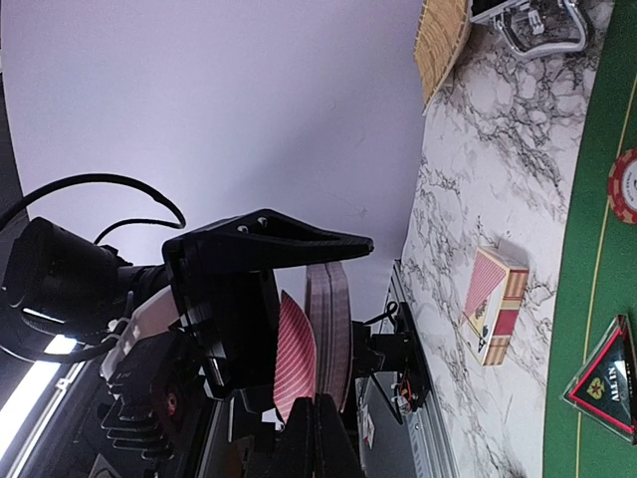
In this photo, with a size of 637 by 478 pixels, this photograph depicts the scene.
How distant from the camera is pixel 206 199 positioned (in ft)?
2.096

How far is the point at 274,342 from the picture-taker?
19.4 cm

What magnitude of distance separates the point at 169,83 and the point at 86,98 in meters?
0.193

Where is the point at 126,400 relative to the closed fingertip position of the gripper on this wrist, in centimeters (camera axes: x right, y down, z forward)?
(-6.2, 0.3, 0.1)

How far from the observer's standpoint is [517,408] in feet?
0.711

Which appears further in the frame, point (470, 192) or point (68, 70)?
point (68, 70)

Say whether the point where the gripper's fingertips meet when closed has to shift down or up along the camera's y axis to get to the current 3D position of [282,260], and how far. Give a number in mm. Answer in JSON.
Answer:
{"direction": "up", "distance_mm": 41}

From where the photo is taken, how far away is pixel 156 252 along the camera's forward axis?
0.694m

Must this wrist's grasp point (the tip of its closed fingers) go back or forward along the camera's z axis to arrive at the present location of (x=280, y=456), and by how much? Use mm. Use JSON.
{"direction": "back", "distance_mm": 31}

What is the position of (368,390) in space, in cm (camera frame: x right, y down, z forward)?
(15.2, 40.1, 82.2)

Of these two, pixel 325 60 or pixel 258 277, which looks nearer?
pixel 258 277

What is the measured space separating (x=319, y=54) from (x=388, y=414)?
67.2cm

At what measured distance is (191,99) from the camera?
1.808 ft

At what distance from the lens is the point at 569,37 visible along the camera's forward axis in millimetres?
164

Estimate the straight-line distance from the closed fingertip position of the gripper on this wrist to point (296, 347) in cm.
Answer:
3.6

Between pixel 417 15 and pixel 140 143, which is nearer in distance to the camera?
pixel 417 15

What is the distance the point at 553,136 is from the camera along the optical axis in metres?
0.202

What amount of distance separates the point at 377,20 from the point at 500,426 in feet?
1.913

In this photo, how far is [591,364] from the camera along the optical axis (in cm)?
14.1

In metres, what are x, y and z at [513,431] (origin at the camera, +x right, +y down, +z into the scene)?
(0.164, 0.158, 0.212)

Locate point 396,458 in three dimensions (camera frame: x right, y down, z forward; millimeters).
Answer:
(151, 389, 502)

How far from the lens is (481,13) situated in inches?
9.45

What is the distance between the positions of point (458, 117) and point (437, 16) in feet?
0.523

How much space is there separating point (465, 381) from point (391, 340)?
0.199 meters

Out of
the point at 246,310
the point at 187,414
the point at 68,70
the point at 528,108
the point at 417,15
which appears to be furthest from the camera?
the point at 68,70

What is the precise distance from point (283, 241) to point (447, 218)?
327mm

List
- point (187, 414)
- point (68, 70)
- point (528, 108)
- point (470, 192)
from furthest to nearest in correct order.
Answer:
point (68, 70)
point (470, 192)
point (528, 108)
point (187, 414)
